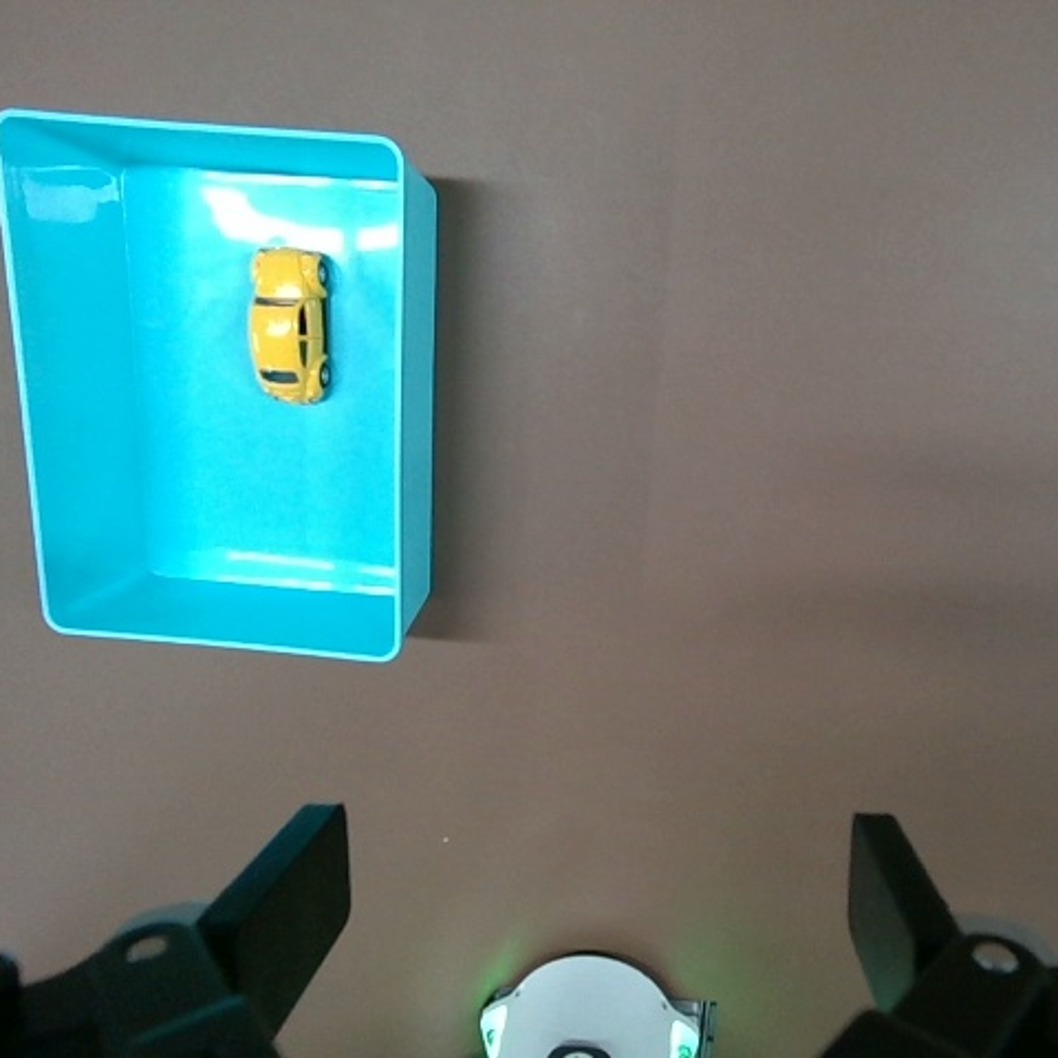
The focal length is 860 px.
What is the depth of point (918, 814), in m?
0.684
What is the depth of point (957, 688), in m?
0.657
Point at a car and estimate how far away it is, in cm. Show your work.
Pixel: (283, 329)
Endpoints: (289, 247), (289, 402)
Size in pixels = 402 - 247 = 155 px
Actual size ~ 10.4 cm
Depth = focal length * actual size / size in pixels = 860 * 10.4 / 155 = 57.7 cm
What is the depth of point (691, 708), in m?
0.669
